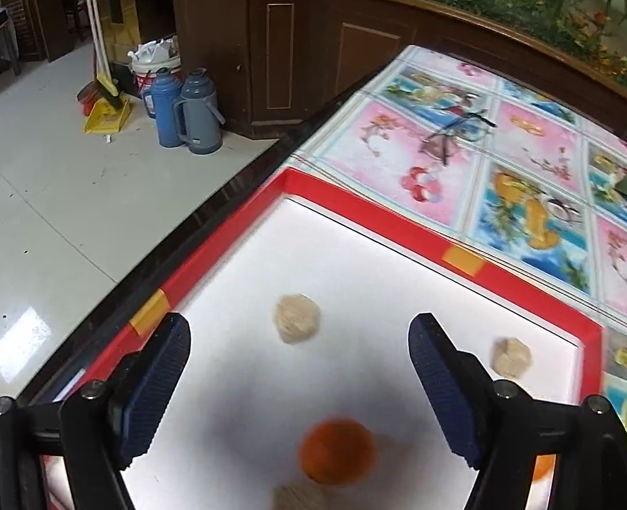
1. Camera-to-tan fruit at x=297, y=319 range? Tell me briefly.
Around 181 millimeters.
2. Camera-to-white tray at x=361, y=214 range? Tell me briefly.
Around 230 millimeters.
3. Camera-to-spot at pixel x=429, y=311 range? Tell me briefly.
Around 207 millimeters.
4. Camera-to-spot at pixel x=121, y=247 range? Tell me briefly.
Around 1131 millimeters.
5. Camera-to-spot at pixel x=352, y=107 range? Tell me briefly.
Around 335 millimeters.
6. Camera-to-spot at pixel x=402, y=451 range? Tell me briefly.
Around 156 millimeters.
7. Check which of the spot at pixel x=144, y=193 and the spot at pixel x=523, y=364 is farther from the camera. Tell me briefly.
The spot at pixel x=144, y=193, it's more distant.
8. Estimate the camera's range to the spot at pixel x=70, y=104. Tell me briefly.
Approximately 1702 millimeters.
